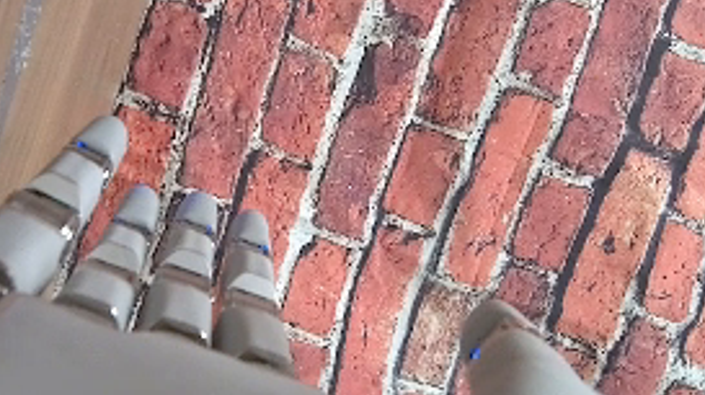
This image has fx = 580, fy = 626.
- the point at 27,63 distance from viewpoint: 10 in
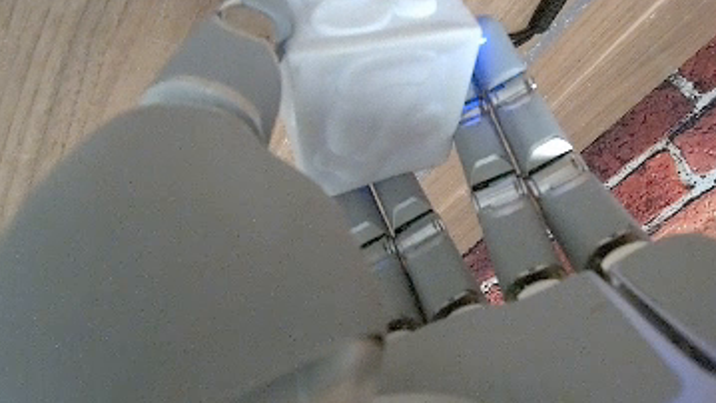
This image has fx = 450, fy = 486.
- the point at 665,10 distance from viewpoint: 15 in
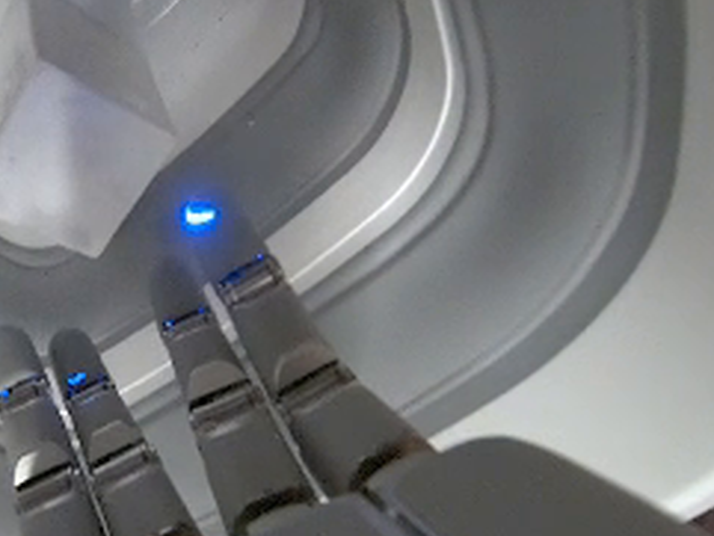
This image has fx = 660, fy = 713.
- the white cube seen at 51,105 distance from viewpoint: 7 in
